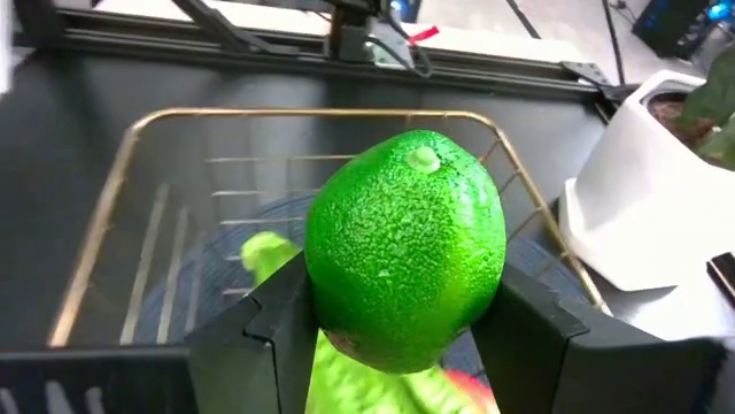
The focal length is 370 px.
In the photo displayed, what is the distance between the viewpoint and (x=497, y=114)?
0.47 meters

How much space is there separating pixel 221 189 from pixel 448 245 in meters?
0.30

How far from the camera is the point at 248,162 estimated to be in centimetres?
36.4

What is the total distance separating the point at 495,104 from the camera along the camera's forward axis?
0.49m

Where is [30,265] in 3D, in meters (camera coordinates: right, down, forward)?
(-0.243, 0.043, 0.268)

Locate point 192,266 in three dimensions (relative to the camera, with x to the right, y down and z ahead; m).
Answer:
(-0.132, 0.047, 0.284)

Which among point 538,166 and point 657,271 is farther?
point 538,166

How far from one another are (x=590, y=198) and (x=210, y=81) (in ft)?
1.37

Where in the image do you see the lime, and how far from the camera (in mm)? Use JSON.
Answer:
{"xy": [404, 248], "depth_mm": 74}

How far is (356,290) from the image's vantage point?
0.254 feet

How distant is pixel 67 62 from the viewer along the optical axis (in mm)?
424

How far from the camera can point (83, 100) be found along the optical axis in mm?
388

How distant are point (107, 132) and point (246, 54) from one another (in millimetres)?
179

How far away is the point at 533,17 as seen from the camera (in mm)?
2733

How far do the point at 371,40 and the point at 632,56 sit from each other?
2997 mm

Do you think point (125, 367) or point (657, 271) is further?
point (657, 271)

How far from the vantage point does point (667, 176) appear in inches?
9.62

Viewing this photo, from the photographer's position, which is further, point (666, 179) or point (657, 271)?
point (657, 271)
